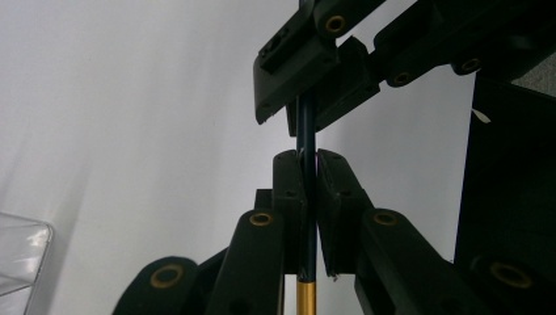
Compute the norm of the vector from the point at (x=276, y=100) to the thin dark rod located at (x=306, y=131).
0.8 inches
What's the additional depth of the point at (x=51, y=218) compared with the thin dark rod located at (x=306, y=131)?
5.1 inches
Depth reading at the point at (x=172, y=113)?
9.0 inches
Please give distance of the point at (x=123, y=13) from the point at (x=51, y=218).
7.0 inches
